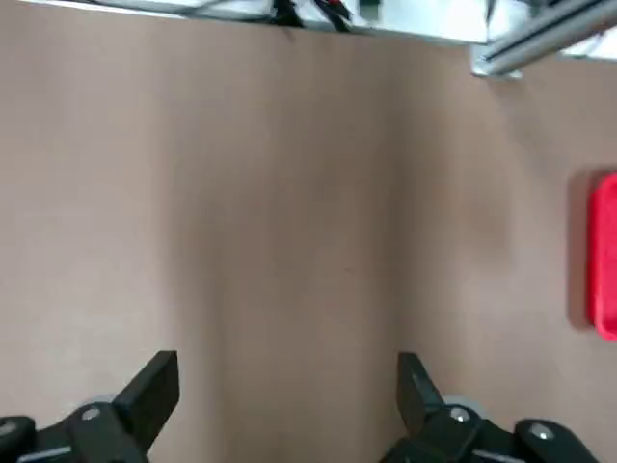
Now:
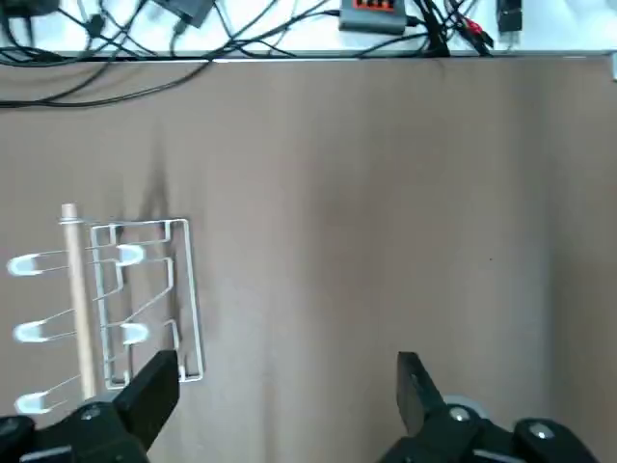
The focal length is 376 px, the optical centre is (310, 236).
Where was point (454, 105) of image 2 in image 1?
[307, 87]
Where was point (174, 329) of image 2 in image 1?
out of view
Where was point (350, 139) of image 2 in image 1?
[176, 122]
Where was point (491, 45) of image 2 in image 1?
[348, 19]
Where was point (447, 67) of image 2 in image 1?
[300, 39]
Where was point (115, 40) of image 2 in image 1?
out of view
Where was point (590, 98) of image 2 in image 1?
[451, 91]
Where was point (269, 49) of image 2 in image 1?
out of view
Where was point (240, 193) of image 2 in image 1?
[16, 191]
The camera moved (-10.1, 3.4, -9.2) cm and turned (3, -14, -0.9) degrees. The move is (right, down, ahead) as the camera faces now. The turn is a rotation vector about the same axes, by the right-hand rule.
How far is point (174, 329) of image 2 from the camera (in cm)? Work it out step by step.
Same point in image 1: out of view, so can't triangulate
Depth ~ 53.2 cm
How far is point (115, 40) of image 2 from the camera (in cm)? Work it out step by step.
Same point in image 1: out of view, so can't triangulate
Depth ~ 53.1 cm
